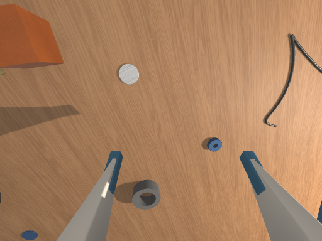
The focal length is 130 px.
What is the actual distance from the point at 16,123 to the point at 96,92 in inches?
4.49

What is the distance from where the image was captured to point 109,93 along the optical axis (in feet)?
0.589

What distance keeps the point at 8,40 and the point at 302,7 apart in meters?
0.327

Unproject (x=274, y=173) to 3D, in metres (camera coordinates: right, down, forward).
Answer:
(0.237, 0.110, 0.278)

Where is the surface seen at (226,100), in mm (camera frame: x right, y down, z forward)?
(101, -30, 206)

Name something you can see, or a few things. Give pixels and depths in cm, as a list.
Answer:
- coin (129,74): 17.3 cm
- gear (216,146): 22.8 cm
- cube (25,39): 11.5 cm

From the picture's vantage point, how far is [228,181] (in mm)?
269

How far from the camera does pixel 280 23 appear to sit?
0.177 meters

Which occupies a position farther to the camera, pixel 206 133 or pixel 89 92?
pixel 206 133

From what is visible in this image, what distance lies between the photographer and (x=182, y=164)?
238 mm

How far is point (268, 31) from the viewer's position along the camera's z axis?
17.8 centimetres

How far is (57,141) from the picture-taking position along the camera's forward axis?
194 millimetres

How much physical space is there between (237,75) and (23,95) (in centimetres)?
28.7

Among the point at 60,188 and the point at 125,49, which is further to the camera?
the point at 60,188

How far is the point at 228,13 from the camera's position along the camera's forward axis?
0.541 ft

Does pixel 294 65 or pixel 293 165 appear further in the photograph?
pixel 293 165

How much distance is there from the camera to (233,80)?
19.6cm

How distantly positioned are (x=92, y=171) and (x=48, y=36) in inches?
7.43
